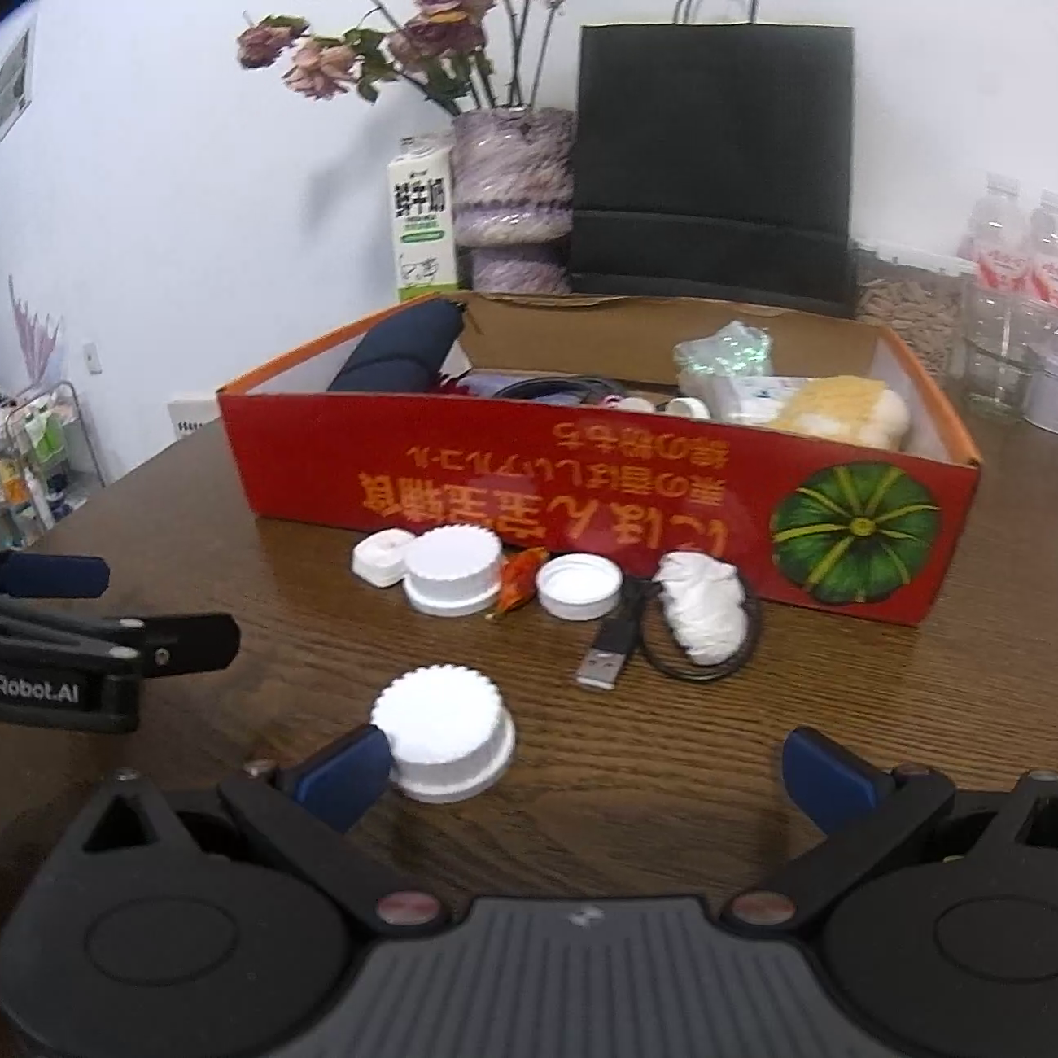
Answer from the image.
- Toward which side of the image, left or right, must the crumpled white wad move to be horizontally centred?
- left
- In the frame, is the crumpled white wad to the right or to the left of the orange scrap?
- right
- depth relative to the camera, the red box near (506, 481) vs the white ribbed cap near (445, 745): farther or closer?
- farther
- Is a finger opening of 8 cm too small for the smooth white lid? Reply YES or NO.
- NO
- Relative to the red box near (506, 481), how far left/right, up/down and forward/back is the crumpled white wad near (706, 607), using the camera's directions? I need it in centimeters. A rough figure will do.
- right: 7 cm, down: 5 cm, back: 3 cm
